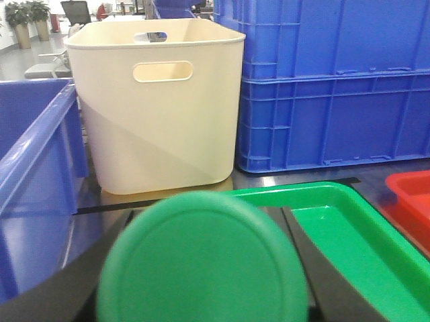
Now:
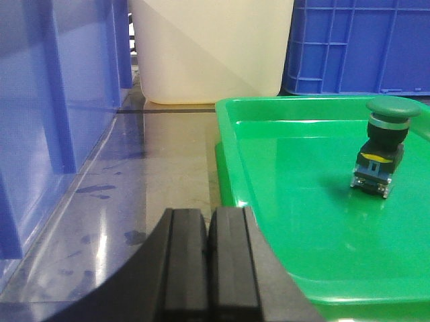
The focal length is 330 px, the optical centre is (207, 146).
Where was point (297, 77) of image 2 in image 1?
[248, 156]
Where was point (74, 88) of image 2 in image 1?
[28, 251]
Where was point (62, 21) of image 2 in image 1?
[11, 205]
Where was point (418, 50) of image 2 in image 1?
[354, 127]
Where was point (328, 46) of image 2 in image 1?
[274, 130]
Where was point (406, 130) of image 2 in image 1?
hidden
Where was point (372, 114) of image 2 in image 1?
hidden
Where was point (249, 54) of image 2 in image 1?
[201, 146]
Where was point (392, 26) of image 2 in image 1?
[329, 109]
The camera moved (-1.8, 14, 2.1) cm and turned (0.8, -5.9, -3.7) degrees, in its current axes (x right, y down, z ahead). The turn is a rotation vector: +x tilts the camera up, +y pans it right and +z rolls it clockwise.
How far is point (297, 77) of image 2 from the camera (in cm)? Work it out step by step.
Same point in image 1: (248, 156)
Lens distortion: small
Corrected for the turn = (248, 156) rotated by (-0.8, 5.9, 3.7) degrees = (282, 165)
Parallax in y = 165 - 77 = 88 px
Pixels from centre = 165 - 146 = 19 px
Depth = (focal length * move down - pixels from centre * move ahead) / parallax = (330 * 14 - 19 * 2.1) / 88 = (4620 - 39.9) / 88 = 4580.1 / 88 = 52.0 cm
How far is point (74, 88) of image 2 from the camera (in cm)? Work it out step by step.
Same point in image 1: (28, 251)
Lens distortion: small
Corrected for the turn = (28, 251) rotated by (-0.8, 5.9, 3.7) degrees = (63, 241)
Parallax in y = 241 - 88 = 153 px
Pixels from centre = 241 - 146 = 95 px
Depth = (focal length * move down - pixels from centre * move ahead) / parallax = (330 * 14 - 95 * 2.1) / 153 = (4620 - 199.5) / 153 = 4420.5 / 153 = 28.9 cm
